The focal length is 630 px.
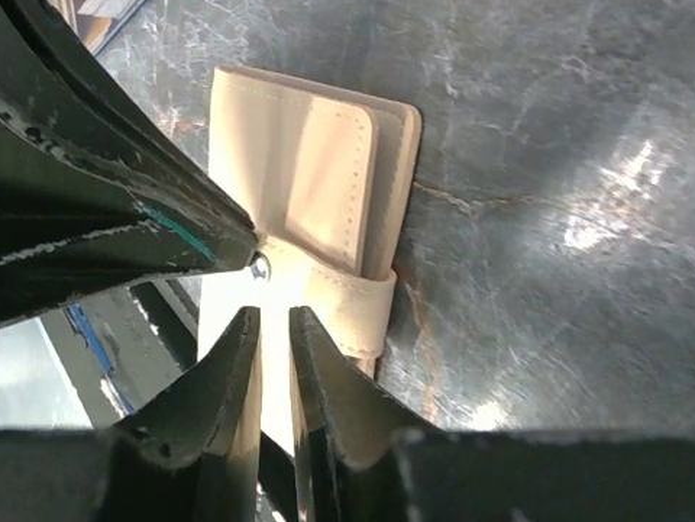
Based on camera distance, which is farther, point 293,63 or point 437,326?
point 293,63

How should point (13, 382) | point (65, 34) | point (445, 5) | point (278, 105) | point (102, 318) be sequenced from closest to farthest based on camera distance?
point (65, 34), point (445, 5), point (278, 105), point (102, 318), point (13, 382)

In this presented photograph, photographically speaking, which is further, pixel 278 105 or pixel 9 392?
pixel 9 392

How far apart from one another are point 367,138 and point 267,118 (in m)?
0.036

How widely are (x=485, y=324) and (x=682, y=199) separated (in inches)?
1.96

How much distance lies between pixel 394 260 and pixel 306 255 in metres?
0.023

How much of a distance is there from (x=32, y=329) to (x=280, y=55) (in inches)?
13.89

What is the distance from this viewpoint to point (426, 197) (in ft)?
0.507

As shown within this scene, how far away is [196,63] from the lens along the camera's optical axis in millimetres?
224

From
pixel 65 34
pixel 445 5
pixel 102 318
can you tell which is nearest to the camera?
pixel 65 34

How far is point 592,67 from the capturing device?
0.121 metres

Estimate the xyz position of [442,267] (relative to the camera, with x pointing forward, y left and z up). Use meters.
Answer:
(0.155, -0.022, -0.001)

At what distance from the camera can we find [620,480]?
0.034 metres

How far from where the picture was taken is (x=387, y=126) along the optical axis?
0.155 metres

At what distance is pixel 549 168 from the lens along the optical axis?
0.130 metres

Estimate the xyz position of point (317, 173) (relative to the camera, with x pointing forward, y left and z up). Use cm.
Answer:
(15.8, 0.8, 2.2)

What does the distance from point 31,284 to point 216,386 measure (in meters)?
0.072

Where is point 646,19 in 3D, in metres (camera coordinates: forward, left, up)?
(0.113, -0.051, 0.042)

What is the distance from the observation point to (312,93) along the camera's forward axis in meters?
0.162

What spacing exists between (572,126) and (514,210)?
2.1cm

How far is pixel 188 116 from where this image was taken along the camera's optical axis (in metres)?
0.234

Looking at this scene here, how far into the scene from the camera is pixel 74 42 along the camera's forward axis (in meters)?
0.118

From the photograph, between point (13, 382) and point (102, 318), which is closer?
point (102, 318)
